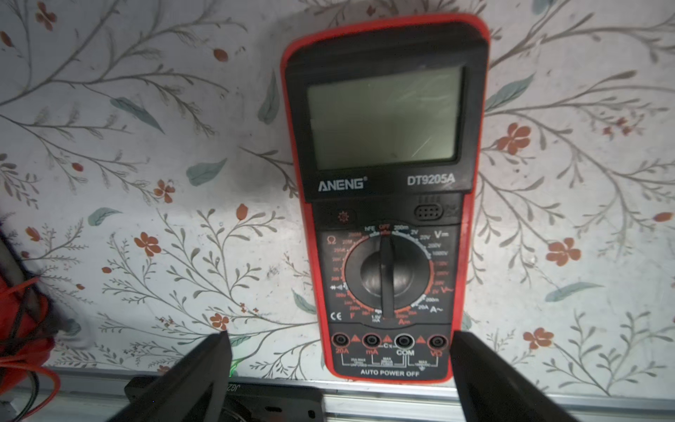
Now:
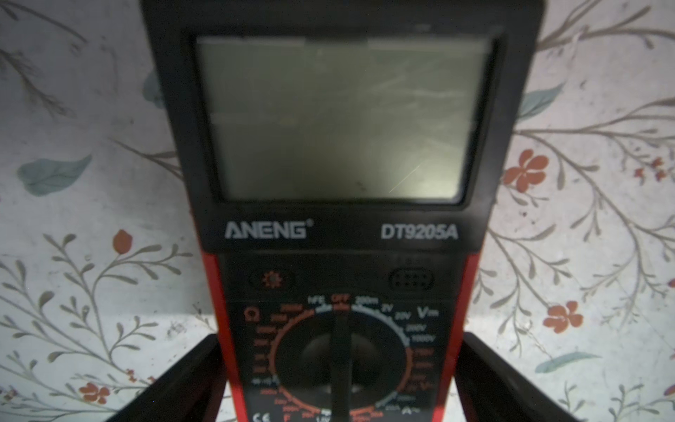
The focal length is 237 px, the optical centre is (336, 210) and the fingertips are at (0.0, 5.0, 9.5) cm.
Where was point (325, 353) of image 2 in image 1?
[377, 267]
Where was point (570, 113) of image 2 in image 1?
[542, 93]
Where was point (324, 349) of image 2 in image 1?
[376, 263]
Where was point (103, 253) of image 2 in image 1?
[230, 220]
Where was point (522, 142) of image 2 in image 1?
[508, 118]
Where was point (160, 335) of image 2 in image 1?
[262, 276]
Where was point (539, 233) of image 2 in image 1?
[531, 184]
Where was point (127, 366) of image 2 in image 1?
[240, 300]
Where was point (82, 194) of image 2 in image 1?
[220, 183]
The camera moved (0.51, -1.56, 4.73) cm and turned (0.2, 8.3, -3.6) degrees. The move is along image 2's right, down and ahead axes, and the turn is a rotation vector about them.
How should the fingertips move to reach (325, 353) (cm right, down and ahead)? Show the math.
In image 1: (377, 267)
Lens distortion: small
With the camera's turn undone = (377, 267) rotated by (-0.2, -8.3, 3.6) degrees = (339, 268)
Parallax in y = 268 − 353 = -85 px
Pixels from centre = 268 − 210 = 58 px
Depth = (focal length × move down − pixels from centre × move ahead) / parallax = (237 × (-1.56) − 58 × 4.73) / (-85) = (-369.72 − 274.34) / (-85) = -644.06 / (-85) = 7.6 cm
Right of the camera ≈ -0.4 cm
Down from the camera ≈ 4.3 cm
From the fingertips = (right, down, depth) − fingertips = (-0.4, 4.3, 7.6) − (0.0, 5.0, 9.5) = (-0.4, -0.7, -1.9) cm
Between the fingers? maybe
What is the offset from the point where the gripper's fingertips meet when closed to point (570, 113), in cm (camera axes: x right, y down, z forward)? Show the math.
In image 1: (542, 93)
Lens distortion: small
With the camera's turn undone = (542, 93) rotated by (-0.2, -8.3, 3.6) degrees = (494, 117)
Parallax in x = 494 − 570 = -76 px
Pixels from centre = 494 − 336 = 158 px
Depth = (focal length × move right − pixels from centre × move ahead) / parallax = (237 × 0.51 − 158 × 4.73) / (-76) = (120.87 − 747.34) / (-76) = -626.47 / (-76) = 8.2 cm
Right of the camera ≈ 8.2 cm
Down from the camera ≈ -3.2 cm
From the fingertips = (right, down, depth) − fingertips = (8.2, -3.2, 8.2) − (0.0, 5.0, 9.5) = (8.2, -8.2, -1.3) cm
Between the fingers? no
